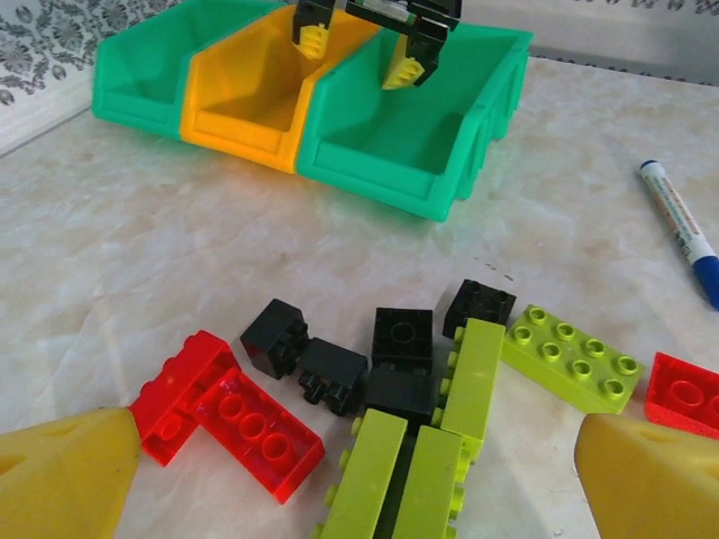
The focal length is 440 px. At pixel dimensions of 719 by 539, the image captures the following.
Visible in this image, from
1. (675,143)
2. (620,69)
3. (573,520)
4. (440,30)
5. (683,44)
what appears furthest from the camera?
(620,69)

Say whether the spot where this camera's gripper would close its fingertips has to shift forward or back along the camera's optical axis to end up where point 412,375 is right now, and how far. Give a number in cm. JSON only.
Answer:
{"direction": "forward", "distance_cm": 11.9}

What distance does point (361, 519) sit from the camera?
17.4 centimetres

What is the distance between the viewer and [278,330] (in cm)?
23.7

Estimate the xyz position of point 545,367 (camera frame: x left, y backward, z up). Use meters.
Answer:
(-0.099, -0.225, -0.048)

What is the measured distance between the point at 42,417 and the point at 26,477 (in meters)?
0.230

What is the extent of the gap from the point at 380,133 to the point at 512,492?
0.311 m

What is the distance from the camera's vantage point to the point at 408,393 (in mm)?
208

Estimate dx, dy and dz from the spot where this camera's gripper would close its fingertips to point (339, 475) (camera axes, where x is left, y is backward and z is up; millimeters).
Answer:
(7, -122, -65)

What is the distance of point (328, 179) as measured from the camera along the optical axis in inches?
12.71

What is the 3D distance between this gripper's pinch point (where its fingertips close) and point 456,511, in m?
0.115

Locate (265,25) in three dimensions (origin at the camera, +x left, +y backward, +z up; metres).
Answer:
(0.081, -0.409, 0.231)

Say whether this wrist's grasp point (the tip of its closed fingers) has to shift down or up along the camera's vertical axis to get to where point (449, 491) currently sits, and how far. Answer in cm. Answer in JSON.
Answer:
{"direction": "down", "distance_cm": 5.4}

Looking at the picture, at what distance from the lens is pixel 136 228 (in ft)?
1.148

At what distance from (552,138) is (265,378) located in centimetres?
31.6

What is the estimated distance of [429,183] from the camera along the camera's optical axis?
29.0 centimetres

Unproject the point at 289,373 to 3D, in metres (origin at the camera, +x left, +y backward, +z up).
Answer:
(0.035, -0.250, -0.057)

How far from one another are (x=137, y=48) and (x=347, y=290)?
344 millimetres

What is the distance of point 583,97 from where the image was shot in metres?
0.426

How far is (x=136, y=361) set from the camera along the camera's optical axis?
0.269 m

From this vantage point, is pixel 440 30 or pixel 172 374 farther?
pixel 440 30

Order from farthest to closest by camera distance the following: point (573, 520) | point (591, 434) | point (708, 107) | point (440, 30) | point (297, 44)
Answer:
point (708, 107) → point (297, 44) → point (440, 30) → point (573, 520) → point (591, 434)

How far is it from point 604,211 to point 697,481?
0.298 meters

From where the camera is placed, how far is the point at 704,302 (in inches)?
10.29

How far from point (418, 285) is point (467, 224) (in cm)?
7.0

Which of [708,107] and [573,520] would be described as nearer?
[573,520]

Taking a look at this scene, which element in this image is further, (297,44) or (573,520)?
(297,44)
